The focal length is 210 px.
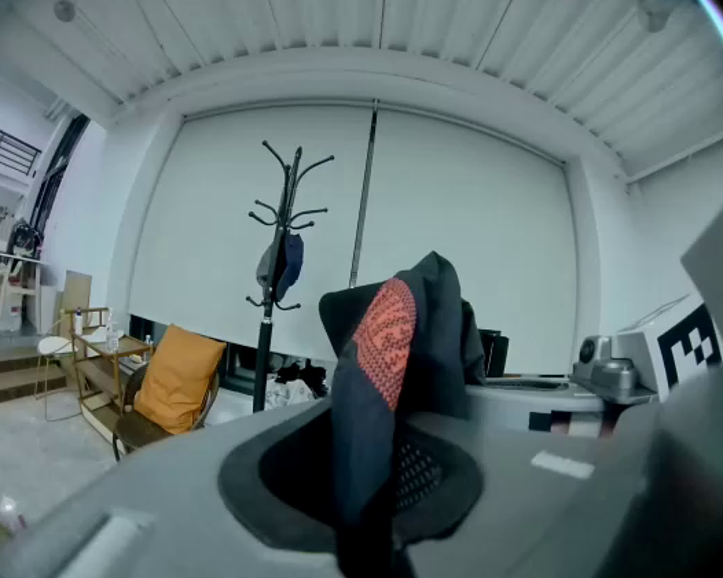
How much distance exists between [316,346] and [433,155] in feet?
4.775

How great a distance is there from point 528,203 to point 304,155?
162.5 cm

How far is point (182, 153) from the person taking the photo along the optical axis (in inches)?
48.18

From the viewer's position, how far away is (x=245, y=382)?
49.13 inches

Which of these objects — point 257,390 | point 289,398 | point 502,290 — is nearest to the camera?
point 257,390

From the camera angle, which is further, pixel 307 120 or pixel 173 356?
pixel 307 120

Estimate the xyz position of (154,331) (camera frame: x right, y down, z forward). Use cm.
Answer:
(-179.2, 35.7, 128.7)

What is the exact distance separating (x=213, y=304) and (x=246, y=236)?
0.481 metres

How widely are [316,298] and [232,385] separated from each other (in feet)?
2.809

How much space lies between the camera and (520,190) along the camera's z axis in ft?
4.194

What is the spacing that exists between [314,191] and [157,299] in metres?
1.372

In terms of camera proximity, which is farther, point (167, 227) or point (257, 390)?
point (167, 227)

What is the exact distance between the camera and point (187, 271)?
1138 millimetres

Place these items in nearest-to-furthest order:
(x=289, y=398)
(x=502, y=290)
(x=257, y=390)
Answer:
(x=257, y=390) → (x=289, y=398) → (x=502, y=290)

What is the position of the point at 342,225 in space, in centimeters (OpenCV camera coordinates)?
(-10.6, -37.3, 119.0)

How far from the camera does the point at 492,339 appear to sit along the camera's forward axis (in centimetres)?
61.8

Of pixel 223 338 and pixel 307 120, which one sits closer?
pixel 223 338

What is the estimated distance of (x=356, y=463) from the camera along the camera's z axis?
0.247ft

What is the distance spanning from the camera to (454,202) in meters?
1.232

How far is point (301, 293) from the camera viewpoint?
3.753 ft

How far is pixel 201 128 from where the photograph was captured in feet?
4.108

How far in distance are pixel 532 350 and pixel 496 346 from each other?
93.1 centimetres

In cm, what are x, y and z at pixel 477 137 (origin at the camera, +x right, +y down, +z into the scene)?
(90.5, -116.0, 130.6)
